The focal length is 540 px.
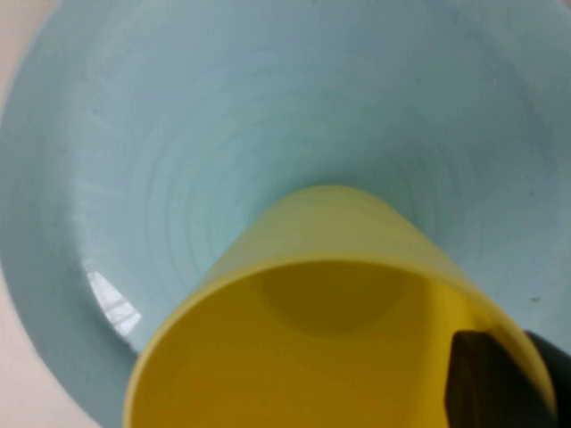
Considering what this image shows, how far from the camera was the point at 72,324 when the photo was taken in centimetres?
18.9

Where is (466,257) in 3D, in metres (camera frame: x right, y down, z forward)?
(0.059, 0.012, 0.170)

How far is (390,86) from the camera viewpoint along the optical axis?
15.8cm

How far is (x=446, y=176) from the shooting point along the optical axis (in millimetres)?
163

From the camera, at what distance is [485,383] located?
0.297 feet

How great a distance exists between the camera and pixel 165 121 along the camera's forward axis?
0.168 metres

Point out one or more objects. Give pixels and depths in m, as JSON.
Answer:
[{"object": "plate", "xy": [268, 117], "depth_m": 0.164}, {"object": "cup", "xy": [312, 295], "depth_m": 0.185}]

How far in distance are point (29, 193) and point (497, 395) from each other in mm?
151

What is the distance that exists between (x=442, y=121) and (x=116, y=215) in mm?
108

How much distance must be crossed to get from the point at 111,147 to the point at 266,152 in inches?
1.95

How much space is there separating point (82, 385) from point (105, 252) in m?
0.051

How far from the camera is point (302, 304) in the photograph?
0.186m

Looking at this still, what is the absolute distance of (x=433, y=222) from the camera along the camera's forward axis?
0.550 feet

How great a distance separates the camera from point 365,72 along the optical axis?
0.157 m

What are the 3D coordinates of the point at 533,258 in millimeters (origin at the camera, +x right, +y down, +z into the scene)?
(79, 12, 168)
